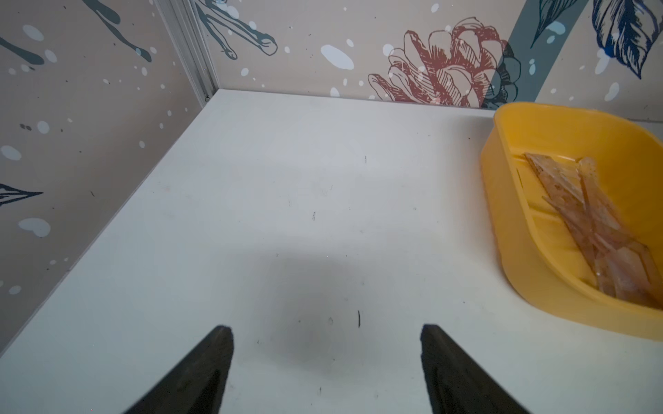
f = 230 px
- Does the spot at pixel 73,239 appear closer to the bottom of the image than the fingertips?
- No.
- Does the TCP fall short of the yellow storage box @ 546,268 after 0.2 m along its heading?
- No.
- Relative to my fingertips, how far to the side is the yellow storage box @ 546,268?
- 0.171 m to the right.
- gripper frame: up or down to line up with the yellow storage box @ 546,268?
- Down.
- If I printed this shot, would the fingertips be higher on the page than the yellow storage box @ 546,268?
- No.
